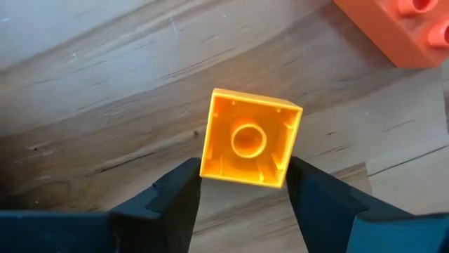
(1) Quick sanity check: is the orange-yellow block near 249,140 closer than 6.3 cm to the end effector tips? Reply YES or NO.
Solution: YES
